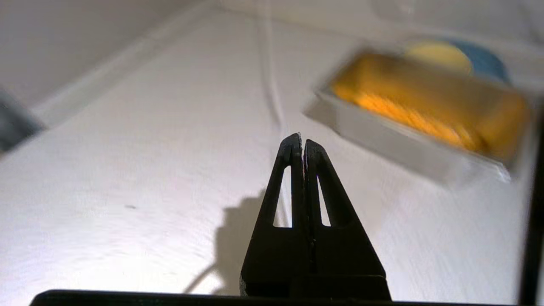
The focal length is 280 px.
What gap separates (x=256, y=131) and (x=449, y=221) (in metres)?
0.299

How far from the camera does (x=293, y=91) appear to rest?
0.504 m

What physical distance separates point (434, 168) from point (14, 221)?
62.1cm

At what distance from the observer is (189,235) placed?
0.361 m

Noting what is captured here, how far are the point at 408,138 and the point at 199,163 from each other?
0.983ft

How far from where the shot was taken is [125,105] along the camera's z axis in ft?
1.784

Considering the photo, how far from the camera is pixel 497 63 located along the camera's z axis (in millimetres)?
480

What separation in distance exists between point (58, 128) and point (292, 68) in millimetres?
471

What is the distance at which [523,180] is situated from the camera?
14.64 inches

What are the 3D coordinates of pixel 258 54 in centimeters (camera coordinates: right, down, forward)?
(-3.2, -21.9, 58.4)

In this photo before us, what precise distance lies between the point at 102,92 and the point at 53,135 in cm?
12.8

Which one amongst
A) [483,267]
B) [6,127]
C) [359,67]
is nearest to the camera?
[483,267]

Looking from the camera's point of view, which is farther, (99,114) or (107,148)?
(99,114)

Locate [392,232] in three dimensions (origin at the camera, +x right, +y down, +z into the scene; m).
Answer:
(0.148, 0.094, 0.342)

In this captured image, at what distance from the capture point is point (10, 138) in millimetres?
524

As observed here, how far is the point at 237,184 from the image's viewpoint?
40.0cm

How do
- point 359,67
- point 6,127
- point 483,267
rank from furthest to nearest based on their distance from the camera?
point 6,127
point 359,67
point 483,267

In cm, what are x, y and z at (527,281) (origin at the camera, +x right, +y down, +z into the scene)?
(27.8, 13.6, 30.1)

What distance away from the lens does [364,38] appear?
601 mm

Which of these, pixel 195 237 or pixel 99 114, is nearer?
pixel 195 237

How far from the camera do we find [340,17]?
24.32 inches

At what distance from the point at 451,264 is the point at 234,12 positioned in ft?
2.395

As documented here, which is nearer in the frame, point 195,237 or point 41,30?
point 195,237
